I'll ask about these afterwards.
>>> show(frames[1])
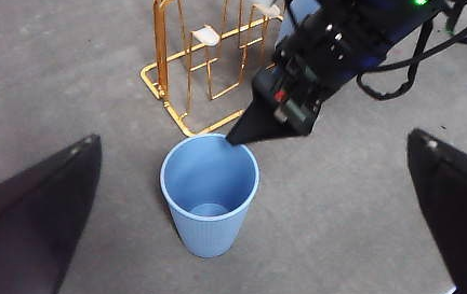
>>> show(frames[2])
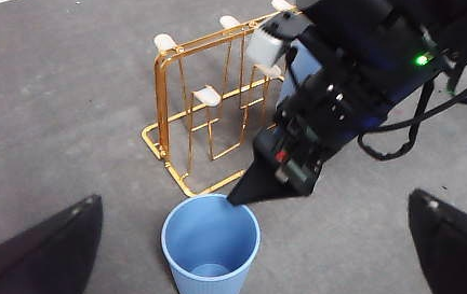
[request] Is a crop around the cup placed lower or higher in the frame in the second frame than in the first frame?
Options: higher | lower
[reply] lower
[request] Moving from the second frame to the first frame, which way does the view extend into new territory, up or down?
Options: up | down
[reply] down
